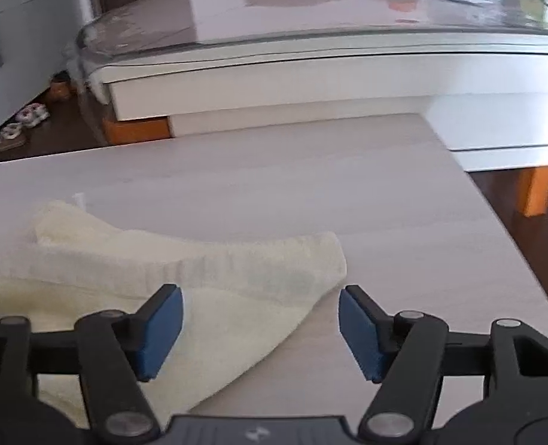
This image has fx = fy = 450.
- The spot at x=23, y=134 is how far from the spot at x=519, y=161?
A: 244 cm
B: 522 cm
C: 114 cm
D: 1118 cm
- A
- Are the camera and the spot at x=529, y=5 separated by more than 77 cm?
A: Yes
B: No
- B
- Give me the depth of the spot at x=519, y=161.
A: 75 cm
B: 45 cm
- B
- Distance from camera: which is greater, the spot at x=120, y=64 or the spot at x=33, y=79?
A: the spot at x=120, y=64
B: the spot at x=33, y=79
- B
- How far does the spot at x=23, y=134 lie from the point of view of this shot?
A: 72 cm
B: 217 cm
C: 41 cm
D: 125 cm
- B
